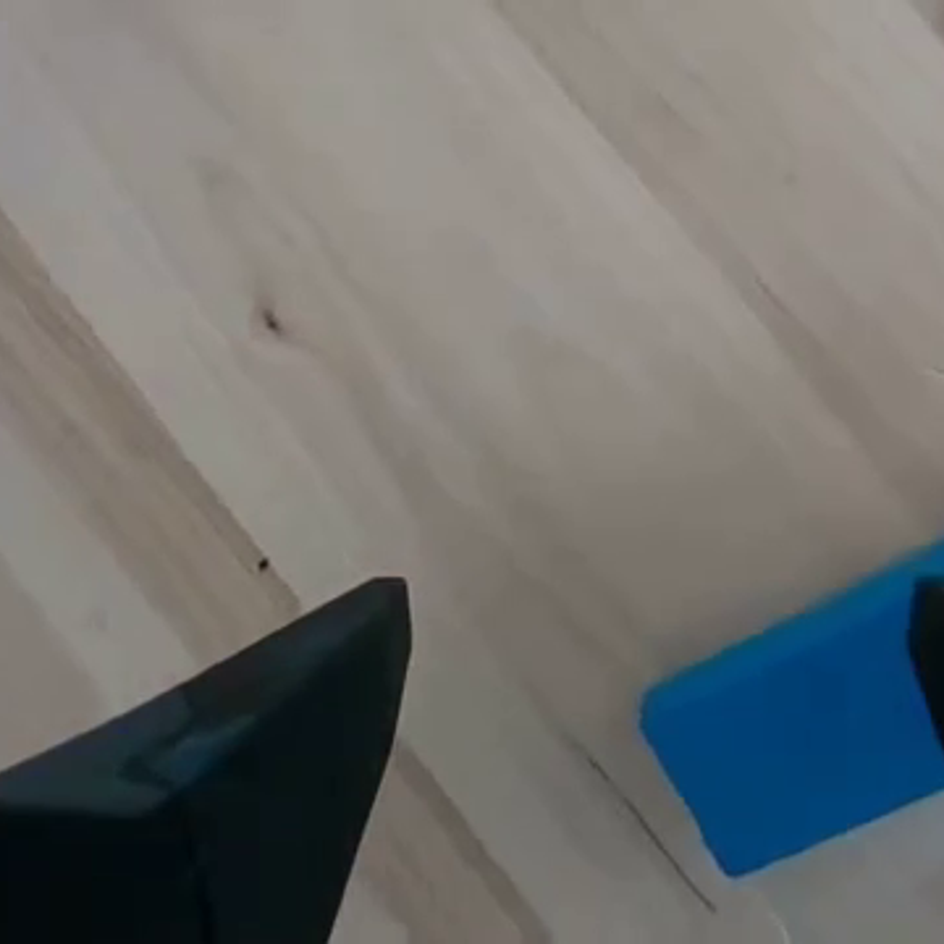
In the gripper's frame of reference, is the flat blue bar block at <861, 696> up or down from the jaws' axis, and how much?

18 millimetres down

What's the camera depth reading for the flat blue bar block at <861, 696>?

about 123 millimetres

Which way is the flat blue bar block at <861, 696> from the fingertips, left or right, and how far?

28 millimetres right

